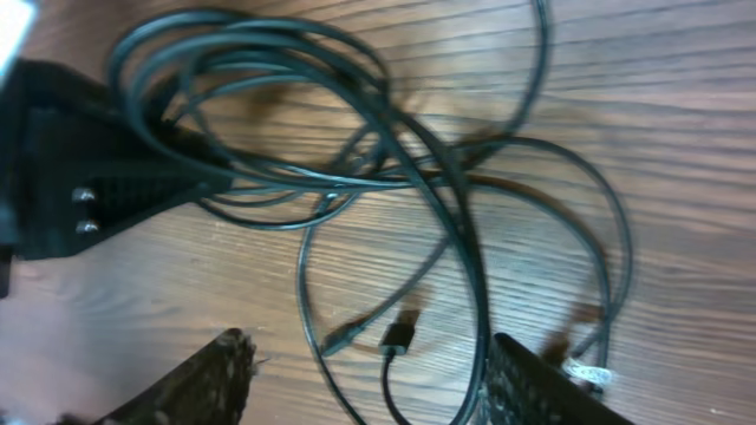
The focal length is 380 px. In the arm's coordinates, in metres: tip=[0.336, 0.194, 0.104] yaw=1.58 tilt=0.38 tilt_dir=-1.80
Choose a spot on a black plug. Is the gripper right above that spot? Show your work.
Black plug: at (402, 333)
Going straight down, the gripper lands at: (454, 211)
Offset right in the image ≈ -0.024 m
Offset up in the image ≈ -0.078 m
Image right, in the arm's axes = (cos(yaw), sin(yaw)) = (cos(1.58), sin(1.58)) = (-0.009, 1.000)
Image up, in the arm's axes = (-sin(yaw), cos(yaw)) = (-1.000, -0.009)
Move = offset right * image right + offset up * image up = -0.024 * (-0.009, 1.000) + (-0.078) * (-1.000, -0.009) = (0.078, -0.023) m
Goal = tip + move = (0.336, 0.194) + (0.078, -0.023) = (0.414, 0.171) m
Distance to move = sqrt(0.078^2 + (-0.023)^2) = 0.081 m
Lined up (within 0.02 m)? 0.081 >= 0.02, so no
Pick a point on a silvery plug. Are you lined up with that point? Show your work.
Silvery plug: at (587, 372)
Going straight down, the gripper lands at: (454, 211)
Offset right in the image ≈ 0.072 m
Offset up in the image ≈ -0.074 m
Image right, in the arm's axes = (cos(yaw), sin(yaw)) = (cos(1.58), sin(1.58)) = (-0.009, 1.000)
Image up, in the arm's axes = (-sin(yaw), cos(yaw)) = (-1.000, -0.009)
Move = offset right * image right + offset up * image up = 0.072 * (-0.009, 1.000) + (-0.074) * (-1.000, -0.009) = (0.073, 0.073) m
Goal = tip + move = (0.336, 0.194) + (0.073, 0.073) = (0.409, 0.267) m
Distance to move = sqrt(0.073^2 + 0.073^2) = 0.103 m
Lined up (within 0.02 m)? 0.103 >= 0.02, so no
